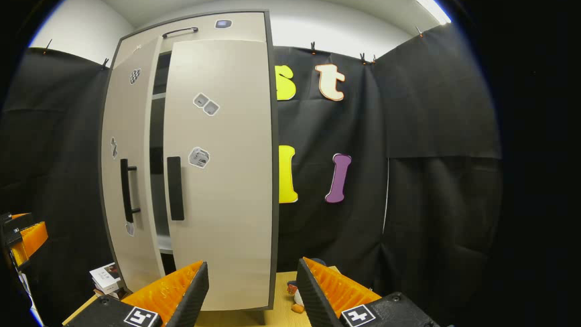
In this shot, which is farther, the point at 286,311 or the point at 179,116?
the point at 286,311

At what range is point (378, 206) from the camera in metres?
1.111

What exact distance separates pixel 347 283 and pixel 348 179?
1018mm

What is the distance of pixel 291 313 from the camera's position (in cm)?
52.3

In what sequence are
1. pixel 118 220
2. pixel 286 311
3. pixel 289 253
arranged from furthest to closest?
pixel 289 253 > pixel 286 311 > pixel 118 220

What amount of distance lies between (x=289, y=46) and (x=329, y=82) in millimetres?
349

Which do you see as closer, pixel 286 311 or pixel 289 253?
pixel 286 311

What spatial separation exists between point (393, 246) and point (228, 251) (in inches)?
41.58

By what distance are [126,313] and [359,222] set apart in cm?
119.8

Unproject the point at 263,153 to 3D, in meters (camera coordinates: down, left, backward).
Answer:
(-0.026, 0.058, -0.434)

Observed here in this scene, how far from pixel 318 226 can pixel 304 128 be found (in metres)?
0.579

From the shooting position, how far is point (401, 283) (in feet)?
2.801

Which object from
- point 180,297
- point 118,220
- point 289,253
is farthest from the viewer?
point 289,253

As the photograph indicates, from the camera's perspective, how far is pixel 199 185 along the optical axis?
38.2 cm

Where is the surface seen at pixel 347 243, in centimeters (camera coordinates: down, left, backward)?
(50.9, -36.1, -107.6)

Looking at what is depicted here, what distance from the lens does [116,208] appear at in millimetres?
341

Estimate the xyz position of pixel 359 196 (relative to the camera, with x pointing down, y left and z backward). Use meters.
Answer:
(0.195, -0.401, -1.091)

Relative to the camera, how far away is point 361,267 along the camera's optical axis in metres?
1.094

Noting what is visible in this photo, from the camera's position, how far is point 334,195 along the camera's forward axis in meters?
1.056

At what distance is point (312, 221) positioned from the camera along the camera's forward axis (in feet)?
3.356

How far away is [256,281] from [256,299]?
0.076 metres

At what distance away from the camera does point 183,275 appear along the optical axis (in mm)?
101
